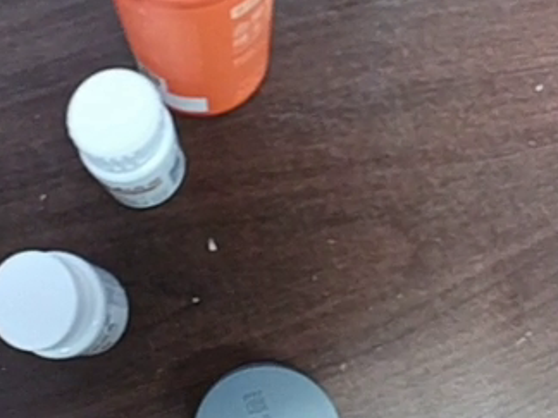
The spot at pixel (x=386, y=255) has a depth from the camera of 9 inches.
Between the spot at pixel (x=178, y=363) and the spot at pixel (x=484, y=73), the object deeper in the scene is the spot at pixel (x=484, y=73).
The depth at the spot at pixel (x=19, y=415) is 8 inches.
The range from the camera to the spot at pixel (x=147, y=18) is 6 inches.
The estimated distance from the spot at pixel (x=379, y=26) to the spot at pixel (x=178, y=363) is 6 inches.
Relative to the camera, the spot at pixel (x=365, y=221) sits at a depth of 9 inches.
The spot at pixel (x=379, y=26) sits 10 inches from the camera.
